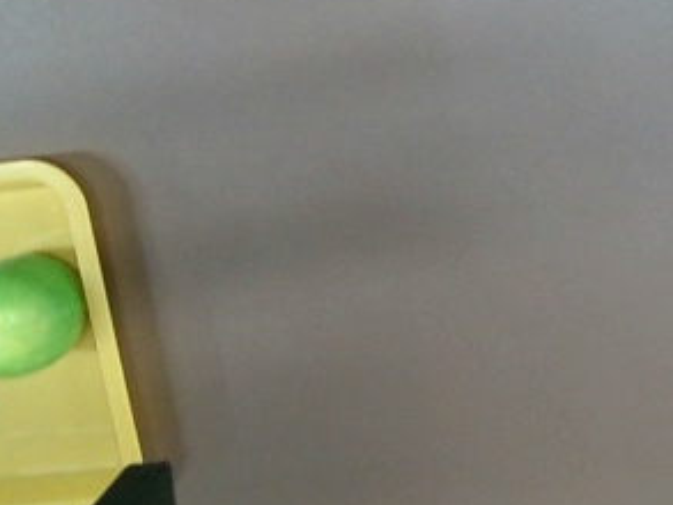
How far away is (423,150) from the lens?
1.967ft

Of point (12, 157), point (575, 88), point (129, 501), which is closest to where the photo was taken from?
point (129, 501)

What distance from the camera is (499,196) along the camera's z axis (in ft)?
1.965

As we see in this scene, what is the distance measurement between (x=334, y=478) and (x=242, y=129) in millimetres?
269

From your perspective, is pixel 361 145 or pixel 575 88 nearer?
pixel 575 88

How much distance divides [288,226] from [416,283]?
0.098 m

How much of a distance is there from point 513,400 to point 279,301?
7.16 inches

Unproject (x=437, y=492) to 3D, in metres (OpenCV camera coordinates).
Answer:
(0.077, 0.177, 0.680)

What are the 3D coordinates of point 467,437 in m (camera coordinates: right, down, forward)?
(0.097, 0.134, 0.661)

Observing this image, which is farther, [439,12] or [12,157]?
[12,157]

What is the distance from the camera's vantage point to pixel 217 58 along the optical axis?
1.995 ft

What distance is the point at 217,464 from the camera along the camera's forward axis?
0.708 m

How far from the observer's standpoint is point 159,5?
604 mm

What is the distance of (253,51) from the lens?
0.602 metres

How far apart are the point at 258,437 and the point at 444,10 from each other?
13.47 inches

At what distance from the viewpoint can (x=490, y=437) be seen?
2.157ft

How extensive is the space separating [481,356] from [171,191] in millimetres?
246

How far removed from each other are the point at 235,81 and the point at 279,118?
0.038 metres

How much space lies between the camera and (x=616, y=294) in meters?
0.605

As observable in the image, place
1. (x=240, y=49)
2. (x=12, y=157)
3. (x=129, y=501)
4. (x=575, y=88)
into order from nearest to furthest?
(x=129, y=501), (x=575, y=88), (x=240, y=49), (x=12, y=157)

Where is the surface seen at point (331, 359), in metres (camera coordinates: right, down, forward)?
(-0.001, 0.075, 0.662)

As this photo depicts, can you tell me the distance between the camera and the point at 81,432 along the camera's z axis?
0.718m
